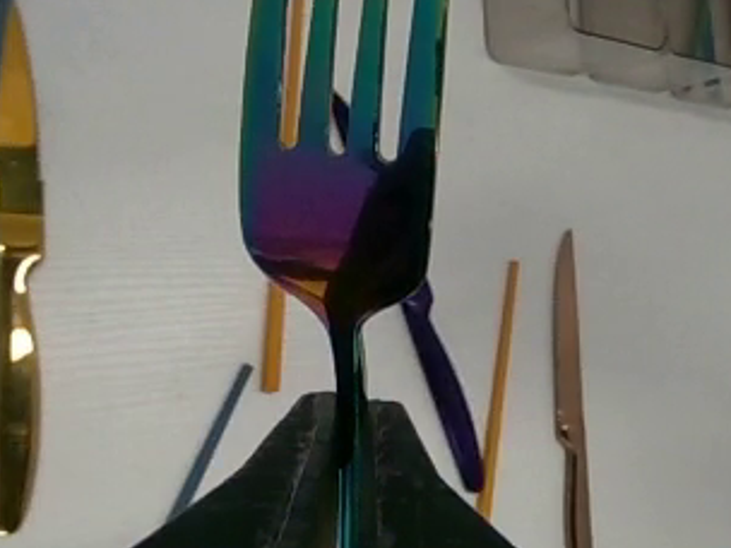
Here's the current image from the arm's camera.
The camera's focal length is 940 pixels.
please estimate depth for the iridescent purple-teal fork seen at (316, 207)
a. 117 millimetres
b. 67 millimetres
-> a
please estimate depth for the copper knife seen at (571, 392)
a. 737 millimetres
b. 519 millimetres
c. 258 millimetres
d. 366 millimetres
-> b
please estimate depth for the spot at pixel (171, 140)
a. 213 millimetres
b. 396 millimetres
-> b
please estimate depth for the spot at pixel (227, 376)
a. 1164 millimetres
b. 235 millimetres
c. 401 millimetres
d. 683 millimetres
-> c
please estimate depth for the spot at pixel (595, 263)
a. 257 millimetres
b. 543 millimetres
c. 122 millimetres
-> b
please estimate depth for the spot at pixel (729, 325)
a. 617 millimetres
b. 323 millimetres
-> a
